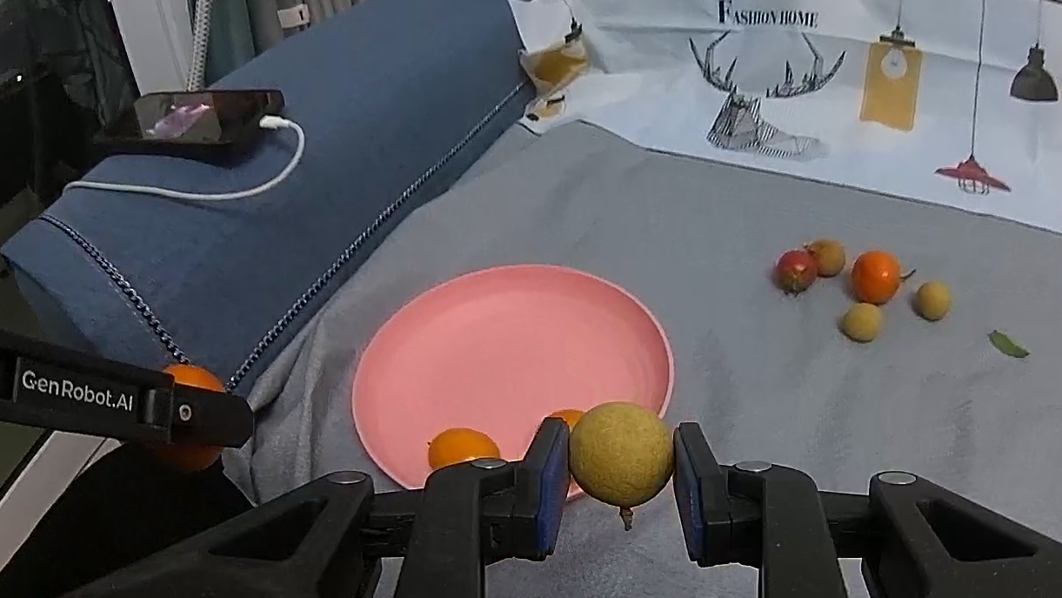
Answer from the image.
<question>In the image, is the phone at (210,123) down or up with respect to the pink plate at (496,351)?</question>
<answer>up</answer>
<question>Up or down in the image: which way must the red fruit at (795,272) move to reach the phone at (210,123)?</question>
<answer>up</answer>
<question>If the robot picked up the small round yellow fruit at (621,445) and set it down at the red fruit at (795,272), would the object move farther from the camera or closer to the camera?</question>
<answer>farther</answer>
<question>To get the phone at (210,123) onto the small round yellow fruit at (621,445), is the required image direction down or up?</question>
<answer>down</answer>
<question>Moving the phone at (210,123) toward the pink plate at (496,351): is that a move to the left or to the right in this view?</question>
<answer>right</answer>
